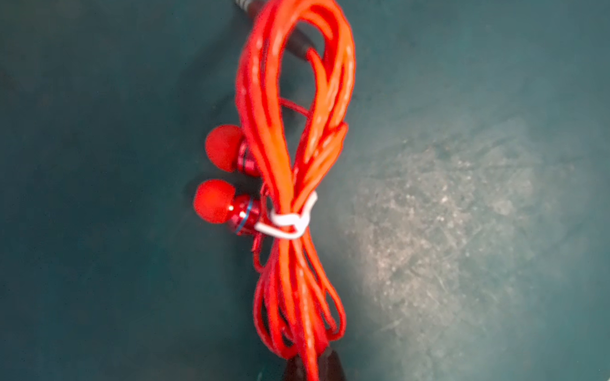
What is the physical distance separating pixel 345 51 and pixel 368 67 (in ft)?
0.075

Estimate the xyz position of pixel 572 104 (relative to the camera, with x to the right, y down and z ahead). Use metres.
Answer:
(0.089, -0.027, 0.095)

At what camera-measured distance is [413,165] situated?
0.317ft

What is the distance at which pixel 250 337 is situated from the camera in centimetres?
10.3

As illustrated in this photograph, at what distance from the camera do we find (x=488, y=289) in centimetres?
10.1

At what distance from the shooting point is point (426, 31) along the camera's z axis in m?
0.092

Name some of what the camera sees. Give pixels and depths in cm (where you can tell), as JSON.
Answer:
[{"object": "tabletop", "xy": [29, 76], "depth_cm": 9.4}, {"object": "red earphones", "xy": [296, 151]}]

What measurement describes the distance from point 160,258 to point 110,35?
0.213ft

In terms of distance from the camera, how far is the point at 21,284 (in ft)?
0.331

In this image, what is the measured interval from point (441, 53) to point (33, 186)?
13.1 centimetres

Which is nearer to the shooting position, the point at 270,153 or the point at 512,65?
the point at 270,153

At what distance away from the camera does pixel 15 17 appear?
0.091m

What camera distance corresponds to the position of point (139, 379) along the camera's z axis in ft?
0.344

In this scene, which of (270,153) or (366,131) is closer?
(270,153)

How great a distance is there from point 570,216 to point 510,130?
1.38 inches

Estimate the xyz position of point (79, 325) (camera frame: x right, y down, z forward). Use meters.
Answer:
(-0.071, 0.039, 0.103)

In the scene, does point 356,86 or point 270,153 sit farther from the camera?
point 356,86

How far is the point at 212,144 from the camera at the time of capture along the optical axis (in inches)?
3.67
